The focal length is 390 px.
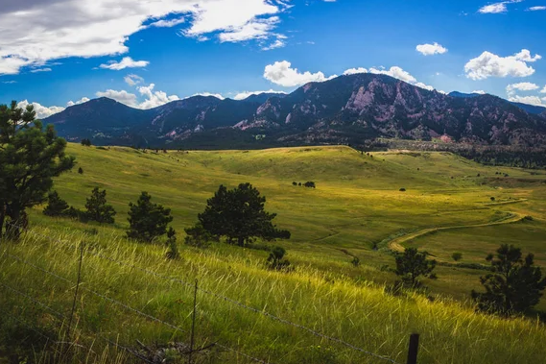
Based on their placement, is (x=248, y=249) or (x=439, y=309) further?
(x=248, y=249)

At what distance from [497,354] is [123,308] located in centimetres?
650

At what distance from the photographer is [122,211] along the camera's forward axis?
7435 centimetres

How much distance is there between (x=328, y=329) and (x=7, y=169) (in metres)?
15.4

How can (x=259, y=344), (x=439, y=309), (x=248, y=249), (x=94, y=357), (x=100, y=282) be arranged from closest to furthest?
(x=94, y=357)
(x=259, y=344)
(x=100, y=282)
(x=439, y=309)
(x=248, y=249)

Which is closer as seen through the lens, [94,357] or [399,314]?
[94,357]

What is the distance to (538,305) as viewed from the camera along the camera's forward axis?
45548 mm

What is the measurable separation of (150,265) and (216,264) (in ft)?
10.3

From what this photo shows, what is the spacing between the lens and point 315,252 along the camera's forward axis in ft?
212

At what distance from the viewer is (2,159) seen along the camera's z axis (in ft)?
53.3

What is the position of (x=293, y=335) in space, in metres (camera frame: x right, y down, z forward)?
(0.33, 2.53, 6.37)

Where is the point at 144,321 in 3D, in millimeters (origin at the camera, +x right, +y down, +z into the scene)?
(-2019, 2187, 6059)

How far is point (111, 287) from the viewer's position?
24.4 feet

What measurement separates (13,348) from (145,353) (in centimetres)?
182

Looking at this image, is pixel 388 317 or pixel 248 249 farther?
pixel 248 249

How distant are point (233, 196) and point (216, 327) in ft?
169

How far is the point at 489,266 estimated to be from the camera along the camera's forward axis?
69604mm

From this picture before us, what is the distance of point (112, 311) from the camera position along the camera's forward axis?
6307 mm

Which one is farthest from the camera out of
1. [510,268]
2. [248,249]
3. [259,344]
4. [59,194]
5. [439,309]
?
[59,194]

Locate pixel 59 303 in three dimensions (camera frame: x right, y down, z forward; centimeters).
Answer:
(-349, 199, 631)

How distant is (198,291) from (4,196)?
1332cm

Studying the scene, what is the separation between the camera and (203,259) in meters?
14.4

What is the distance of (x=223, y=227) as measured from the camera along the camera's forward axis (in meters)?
55.0
